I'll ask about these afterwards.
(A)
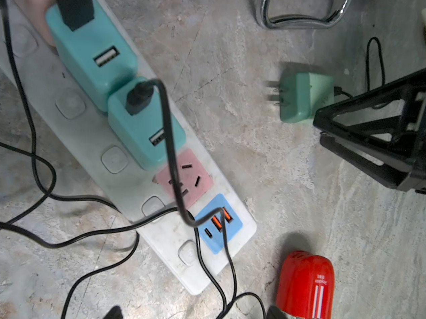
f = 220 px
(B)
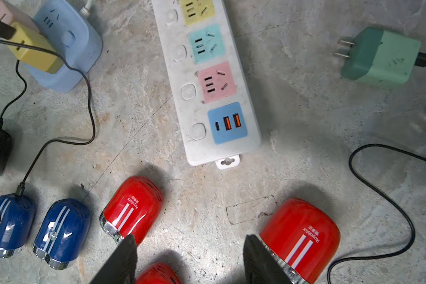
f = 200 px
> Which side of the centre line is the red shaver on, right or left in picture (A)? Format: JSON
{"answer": "right"}
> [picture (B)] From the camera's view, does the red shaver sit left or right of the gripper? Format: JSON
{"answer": "left"}
